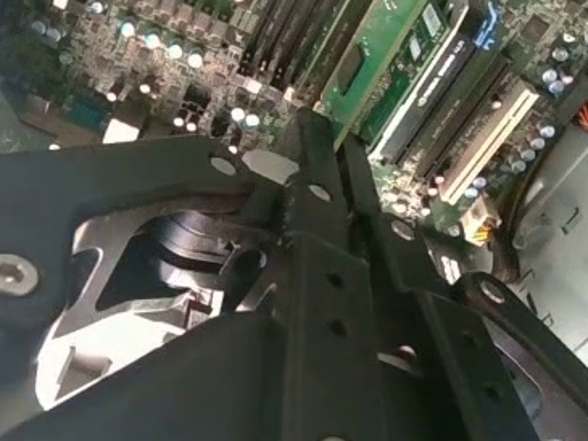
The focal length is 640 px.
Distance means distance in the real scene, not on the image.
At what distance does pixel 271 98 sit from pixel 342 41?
5.5cm

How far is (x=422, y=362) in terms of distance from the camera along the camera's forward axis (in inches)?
3.86

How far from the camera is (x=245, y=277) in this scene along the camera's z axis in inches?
4.65

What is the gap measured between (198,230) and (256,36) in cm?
26.4

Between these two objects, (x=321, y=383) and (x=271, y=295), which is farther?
(x=271, y=295)

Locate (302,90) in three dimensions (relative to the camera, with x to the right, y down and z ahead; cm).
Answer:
(0.5, -7.7, 37.4)

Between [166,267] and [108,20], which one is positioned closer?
[166,267]

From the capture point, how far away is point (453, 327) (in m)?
0.100

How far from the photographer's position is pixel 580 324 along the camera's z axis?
316mm

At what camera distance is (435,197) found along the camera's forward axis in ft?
1.367

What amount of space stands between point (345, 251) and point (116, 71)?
299 mm

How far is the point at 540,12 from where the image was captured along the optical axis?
342mm

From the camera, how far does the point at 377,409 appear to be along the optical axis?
0.077 meters

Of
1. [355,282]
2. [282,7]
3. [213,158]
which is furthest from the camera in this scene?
[282,7]

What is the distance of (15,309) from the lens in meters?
0.071

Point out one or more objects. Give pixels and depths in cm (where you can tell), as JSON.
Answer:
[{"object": "motherboard", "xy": [136, 47], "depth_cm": 36.5}, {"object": "ram", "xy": [401, 4]}]

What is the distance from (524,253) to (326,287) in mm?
316

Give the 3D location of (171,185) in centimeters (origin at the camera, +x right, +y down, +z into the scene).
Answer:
(-2.0, -0.6, 10.5)
